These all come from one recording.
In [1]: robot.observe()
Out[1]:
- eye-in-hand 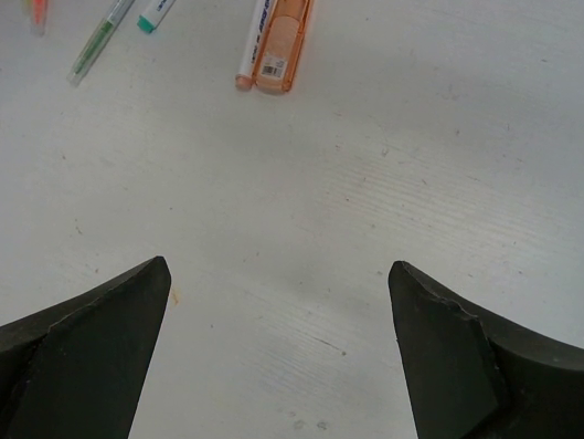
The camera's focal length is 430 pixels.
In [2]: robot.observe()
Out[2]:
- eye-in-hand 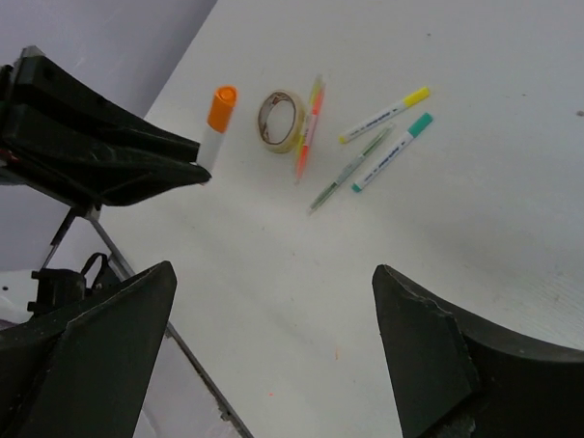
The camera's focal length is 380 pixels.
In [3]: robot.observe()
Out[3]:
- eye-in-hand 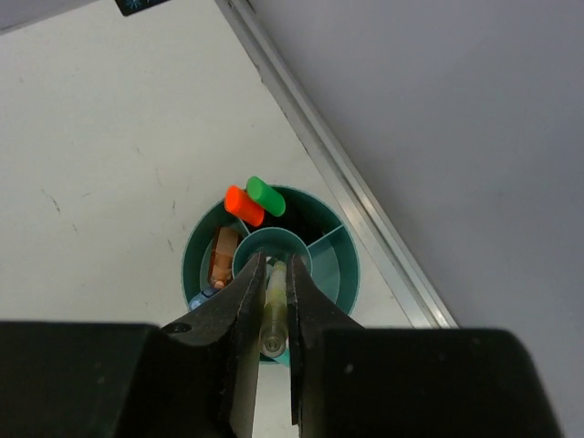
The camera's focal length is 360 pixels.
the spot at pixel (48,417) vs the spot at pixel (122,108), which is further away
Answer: The spot at pixel (122,108)
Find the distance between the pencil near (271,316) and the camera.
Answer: 11.5 cm
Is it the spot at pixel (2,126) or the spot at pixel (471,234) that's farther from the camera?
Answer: The spot at pixel (2,126)
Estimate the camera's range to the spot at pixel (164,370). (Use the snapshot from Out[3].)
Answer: 4.2 cm
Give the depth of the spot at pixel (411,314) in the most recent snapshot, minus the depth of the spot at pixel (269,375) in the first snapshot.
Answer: 11.7 cm
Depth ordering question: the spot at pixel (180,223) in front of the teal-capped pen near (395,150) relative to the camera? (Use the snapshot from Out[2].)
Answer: No
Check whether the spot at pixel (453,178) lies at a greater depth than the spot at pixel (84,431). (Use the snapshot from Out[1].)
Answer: Yes
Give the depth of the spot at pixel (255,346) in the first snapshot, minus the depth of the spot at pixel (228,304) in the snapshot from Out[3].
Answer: 19.5 cm
